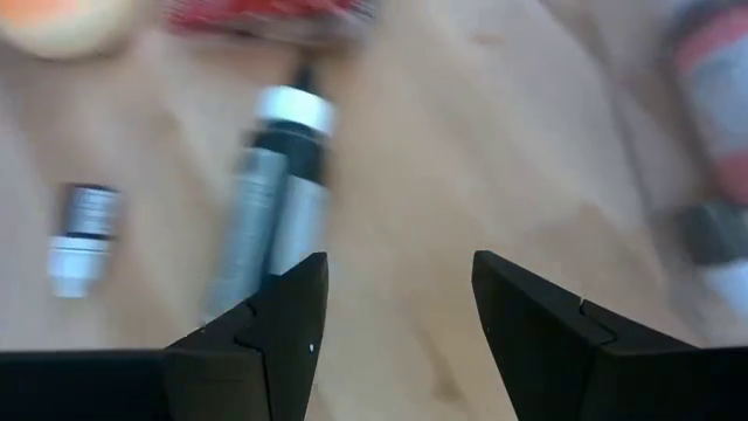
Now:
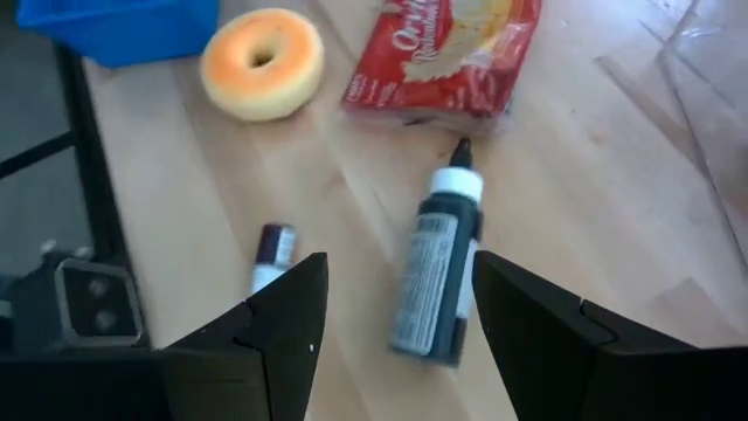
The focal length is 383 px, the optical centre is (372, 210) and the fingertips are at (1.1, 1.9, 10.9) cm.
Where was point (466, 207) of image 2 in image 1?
[296, 138]
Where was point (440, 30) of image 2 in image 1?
out of view
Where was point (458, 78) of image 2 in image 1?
out of view
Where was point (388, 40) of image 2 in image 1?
out of view
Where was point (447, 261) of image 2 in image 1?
[269, 207]
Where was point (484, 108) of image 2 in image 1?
[324, 7]
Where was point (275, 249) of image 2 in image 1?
[79, 216]
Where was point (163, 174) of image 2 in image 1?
out of view
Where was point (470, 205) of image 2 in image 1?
[303, 135]
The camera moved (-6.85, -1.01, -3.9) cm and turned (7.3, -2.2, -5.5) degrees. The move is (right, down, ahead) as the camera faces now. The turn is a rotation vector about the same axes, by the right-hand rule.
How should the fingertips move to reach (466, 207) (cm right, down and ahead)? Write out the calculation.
Match in image 1: (296, 138)
Lens distortion: small
With the camera's turn undone = (296, 138) rotated by (-7.3, 2.2, 5.5) degrees = (317, 182)
Disparity in x = 317 - 466 = -149 px
Pixels from centre = 317 - 372 = -55 px
Depth = (focal length · move right - pixels from centre · move ahead) / disparity = (383 · (-6.85) - (-55) · (-3.9)) / (-149) = (-2623.55 - 214.5) / (-149) = -2838.05 / (-149) = 19.0 cm
Right of the camera = (x - centre x) · depth / focal length = (466 - 372) · 19.0 / 383 = 4.7 cm
Down from the camera = (y - centre y) · depth / focal length = (207 - 210) · 19.0 / 383 = -0.1 cm
From the fingertips = (right, down, depth) - fingertips = (4.7, -0.1, 19.0) - (1.1, 1.9, 10.9) = (3.6, -2.0, 8.1) cm
Would closing now pinch that exact spot? no
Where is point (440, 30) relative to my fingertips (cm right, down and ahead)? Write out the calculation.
Match in image 1: out of view, so can't triangulate
Estimated depth ≈ 25.0 cm
Right of the camera = (x - centre x) · depth / focal length = (440 - 372) · 25.0 / 383 = 4.4 cm
Down from the camera = (y - centre y) · depth / focal length = (30 - 210) · 25.0 / 383 = -11.7 cm
From the fingertips = (right, down, depth) - fingertips = (4.4, -11.7, 25.0) - (1.1, 1.9, 10.9) = (3.3, -13.6, 14.1) cm
Would closing now pinch that exact spot? no
